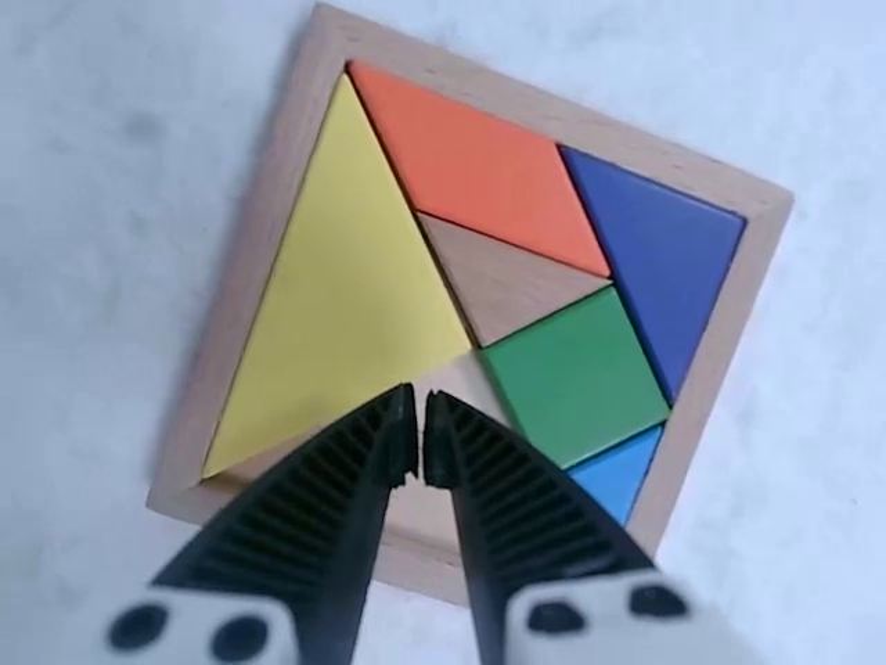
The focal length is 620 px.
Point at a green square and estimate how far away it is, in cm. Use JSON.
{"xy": [575, 376], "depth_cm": 15.3}
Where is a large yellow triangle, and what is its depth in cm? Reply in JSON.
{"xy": [348, 306], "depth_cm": 15.2}
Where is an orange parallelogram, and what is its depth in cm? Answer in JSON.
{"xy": [478, 158], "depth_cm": 15.0}
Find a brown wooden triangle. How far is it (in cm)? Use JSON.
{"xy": [519, 284], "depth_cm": 15.2}
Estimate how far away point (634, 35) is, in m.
0.157
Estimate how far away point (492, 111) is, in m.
0.150
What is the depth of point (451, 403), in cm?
12.6
